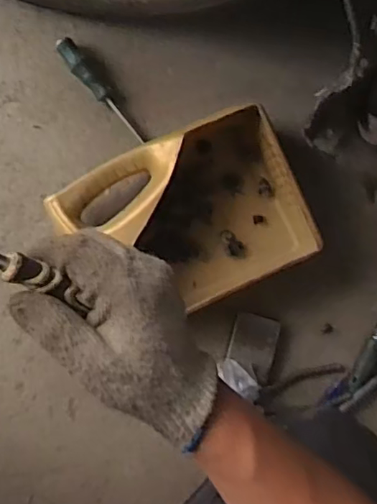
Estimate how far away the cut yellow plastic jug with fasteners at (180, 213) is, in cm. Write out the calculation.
Edge pixels: (57, 231), (273, 128)
True size ≈ 30.0 cm
Size in the image = √((273 - 57)² + (231 - 128)²) = 239 px
Focal length ≈ 560 px
Depth = focal length · true size / size in the image = 560 · 30.0 / 239 = 70.3 cm
